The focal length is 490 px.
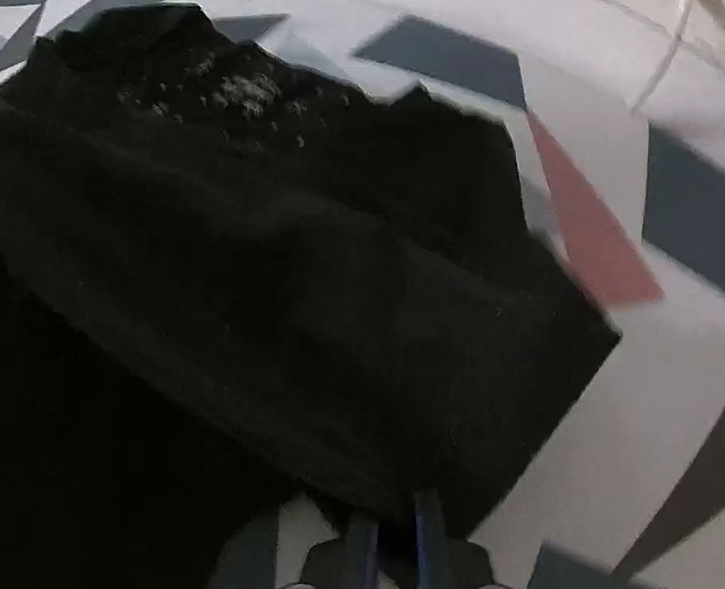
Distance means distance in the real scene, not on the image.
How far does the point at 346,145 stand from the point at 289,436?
0.133m

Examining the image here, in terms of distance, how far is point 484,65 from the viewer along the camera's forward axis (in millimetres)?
282

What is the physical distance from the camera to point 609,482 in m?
0.156

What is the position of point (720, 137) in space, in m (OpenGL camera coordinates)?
(0.232, 0.117, -0.249)

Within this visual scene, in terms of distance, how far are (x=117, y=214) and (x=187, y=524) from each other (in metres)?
0.114

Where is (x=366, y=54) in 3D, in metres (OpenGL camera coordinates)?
(0.000, 0.150, -0.276)

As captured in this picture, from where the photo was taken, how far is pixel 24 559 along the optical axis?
0.120m

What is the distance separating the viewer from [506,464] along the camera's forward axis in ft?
0.446

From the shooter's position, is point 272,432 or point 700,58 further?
point 700,58

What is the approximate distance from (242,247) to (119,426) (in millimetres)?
74

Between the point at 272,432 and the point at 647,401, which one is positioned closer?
the point at 272,432

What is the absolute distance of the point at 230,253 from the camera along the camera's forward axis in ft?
0.534

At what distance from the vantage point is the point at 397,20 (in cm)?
30.4

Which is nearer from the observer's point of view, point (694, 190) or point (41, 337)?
point (41, 337)

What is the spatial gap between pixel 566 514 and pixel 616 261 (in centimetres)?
12.2

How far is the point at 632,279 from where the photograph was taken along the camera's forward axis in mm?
205

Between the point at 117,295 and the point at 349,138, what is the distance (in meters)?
0.120

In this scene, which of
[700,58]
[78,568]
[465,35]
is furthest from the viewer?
[465,35]

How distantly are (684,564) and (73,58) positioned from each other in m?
0.405

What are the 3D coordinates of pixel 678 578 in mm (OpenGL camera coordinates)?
(123, -107, -137)

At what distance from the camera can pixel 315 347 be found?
0.483ft

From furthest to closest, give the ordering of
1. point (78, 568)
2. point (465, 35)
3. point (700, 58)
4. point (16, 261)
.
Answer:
1. point (465, 35)
2. point (700, 58)
3. point (16, 261)
4. point (78, 568)

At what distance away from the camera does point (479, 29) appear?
0.946 feet
